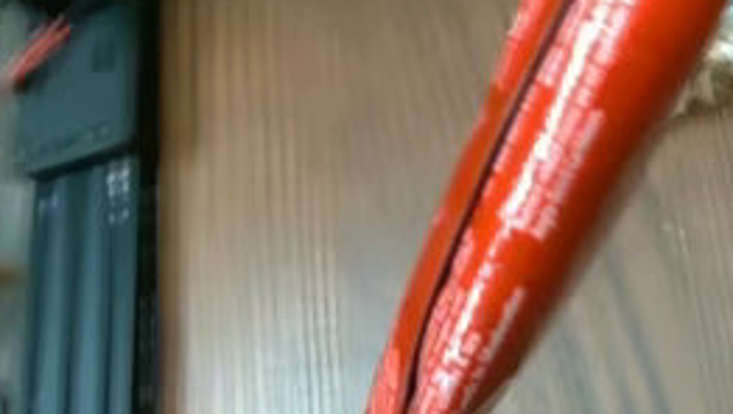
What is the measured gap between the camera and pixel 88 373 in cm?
38.0

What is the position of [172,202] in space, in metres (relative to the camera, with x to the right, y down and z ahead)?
(-0.083, -0.002, 0.395)

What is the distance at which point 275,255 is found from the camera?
36.0 centimetres

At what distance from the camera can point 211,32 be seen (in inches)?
16.27

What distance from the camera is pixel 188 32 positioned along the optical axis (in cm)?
42.1

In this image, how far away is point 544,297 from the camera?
3.09 inches

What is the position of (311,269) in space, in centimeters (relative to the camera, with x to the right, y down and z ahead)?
(-2.0, 2.4, 35.0)

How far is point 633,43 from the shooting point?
0.237 ft

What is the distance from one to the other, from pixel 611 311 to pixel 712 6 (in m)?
0.226

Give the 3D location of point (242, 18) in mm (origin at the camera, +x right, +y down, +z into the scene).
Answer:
(-55, -84, 405)

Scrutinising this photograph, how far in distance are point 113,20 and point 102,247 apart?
0.105 m

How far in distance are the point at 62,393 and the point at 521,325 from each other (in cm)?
34.1

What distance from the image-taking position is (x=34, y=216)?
1.388 feet

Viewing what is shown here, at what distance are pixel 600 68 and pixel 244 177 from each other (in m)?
0.313

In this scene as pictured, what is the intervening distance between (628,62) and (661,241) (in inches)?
8.89

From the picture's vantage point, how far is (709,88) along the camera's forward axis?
11.28 inches

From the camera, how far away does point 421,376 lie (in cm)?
8.2
